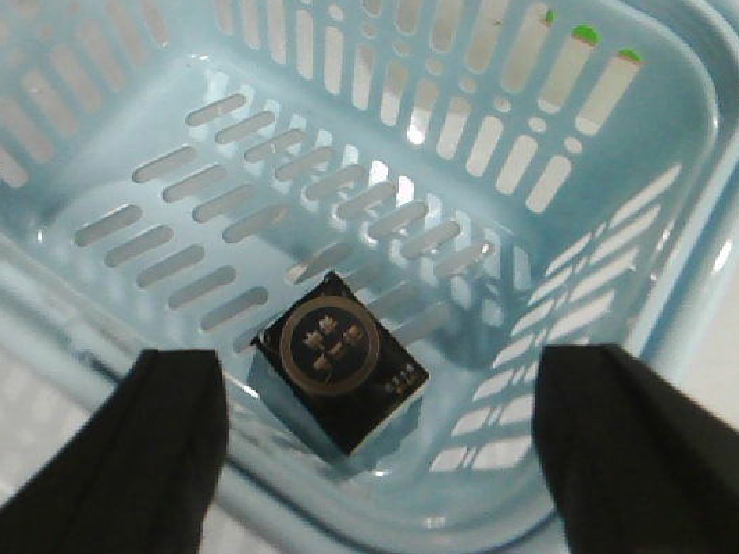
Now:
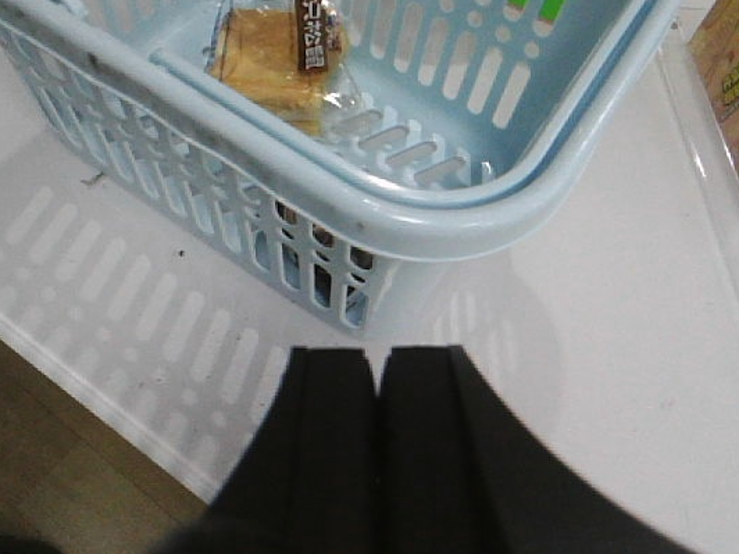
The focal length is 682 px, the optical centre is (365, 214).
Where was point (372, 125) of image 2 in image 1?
[385, 201]
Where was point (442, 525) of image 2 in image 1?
on the gripper
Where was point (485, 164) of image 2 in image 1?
[518, 249]
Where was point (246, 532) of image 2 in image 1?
on the gripper
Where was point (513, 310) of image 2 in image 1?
hidden
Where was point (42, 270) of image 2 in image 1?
[16, 413]
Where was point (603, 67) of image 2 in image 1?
[674, 302]
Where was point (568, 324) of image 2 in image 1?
hidden
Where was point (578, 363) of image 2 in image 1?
hidden
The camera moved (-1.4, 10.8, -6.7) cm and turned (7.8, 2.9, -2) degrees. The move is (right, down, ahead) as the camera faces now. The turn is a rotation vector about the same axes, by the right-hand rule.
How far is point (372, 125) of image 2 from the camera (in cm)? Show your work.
Match in image 1: (385, 201)
Lens distortion: small
Corrected for the turn = (385, 201) rotated by (-7.8, -2.9, 2) degrees = (349, 294)
Shift in y = 294 − 125 = 169 px
Pixels from centre = 294 − 214 = 80 px
Depth = (focal length × move down − pixels from centre × move ahead) / shift = (682 × 10.8 − 80 × (-6.7)) / 169 = (7365.6 − (-536)) / 169 = 7901.6 / 169 = 46.8 cm
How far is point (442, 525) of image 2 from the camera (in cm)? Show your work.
Match in image 1: it moves with the camera, so can't triangulate
Depth by eye ≈ 7.5 cm
